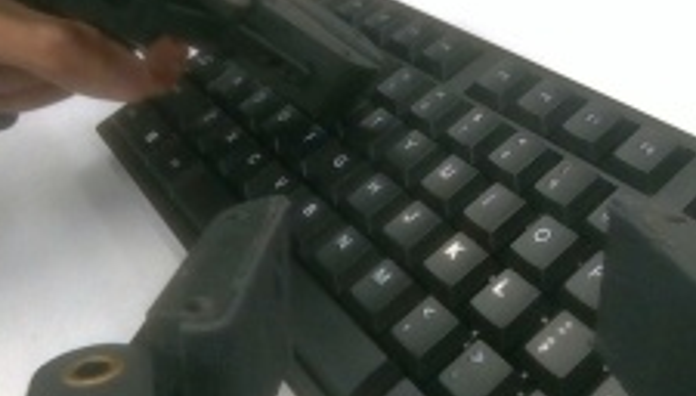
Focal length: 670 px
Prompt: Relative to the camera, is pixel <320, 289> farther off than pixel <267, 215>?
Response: Yep

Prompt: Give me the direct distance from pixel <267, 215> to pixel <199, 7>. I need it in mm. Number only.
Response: 118

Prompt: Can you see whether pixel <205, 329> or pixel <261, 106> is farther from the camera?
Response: pixel <261, 106>

